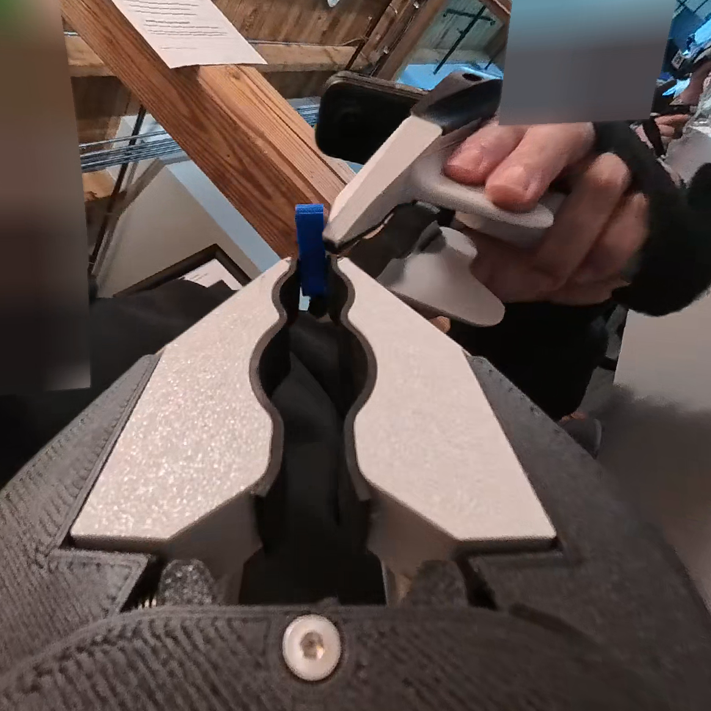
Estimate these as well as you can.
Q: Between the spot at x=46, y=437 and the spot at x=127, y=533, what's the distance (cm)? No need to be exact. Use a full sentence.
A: Measured in 3D, the distance from the spot at x=46, y=437 to the spot at x=127, y=533 is 24 centimetres.
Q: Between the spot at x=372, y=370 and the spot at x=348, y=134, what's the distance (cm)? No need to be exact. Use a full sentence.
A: Measured in 3D, the distance from the spot at x=372, y=370 to the spot at x=348, y=134 is 21 centimetres.
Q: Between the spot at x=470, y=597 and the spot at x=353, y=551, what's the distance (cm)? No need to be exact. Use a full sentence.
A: Measured in 3D, the distance from the spot at x=470, y=597 to the spot at x=353, y=551 is 23 centimetres.
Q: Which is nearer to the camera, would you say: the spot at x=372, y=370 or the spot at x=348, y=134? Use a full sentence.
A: Of the spot at x=372, y=370 and the spot at x=348, y=134, the shallower in depth is the spot at x=372, y=370.
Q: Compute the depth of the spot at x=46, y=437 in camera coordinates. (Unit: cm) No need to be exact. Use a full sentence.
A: The spot at x=46, y=437 is at a depth of 26 centimetres.
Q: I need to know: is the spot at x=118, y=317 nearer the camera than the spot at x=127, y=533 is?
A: no
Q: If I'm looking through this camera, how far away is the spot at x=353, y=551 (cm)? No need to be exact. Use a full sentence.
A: In this image, the depth of the spot at x=353, y=551 is roughly 28 centimetres.
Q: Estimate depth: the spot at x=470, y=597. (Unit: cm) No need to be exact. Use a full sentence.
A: The camera sees the spot at x=470, y=597 at a depth of 7 centimetres.
